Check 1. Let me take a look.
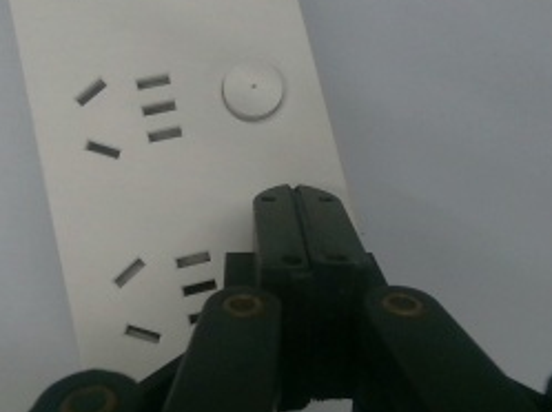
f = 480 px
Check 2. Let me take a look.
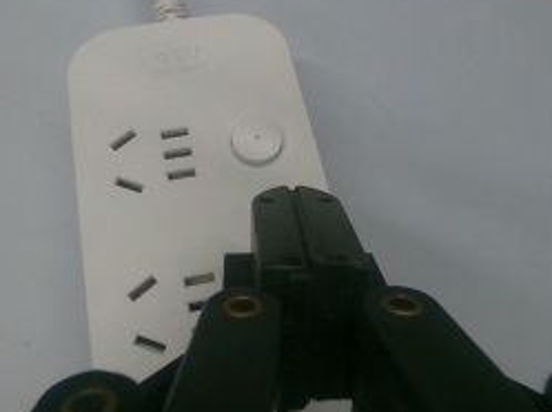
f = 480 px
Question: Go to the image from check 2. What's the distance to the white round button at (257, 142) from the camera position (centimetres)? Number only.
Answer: 13

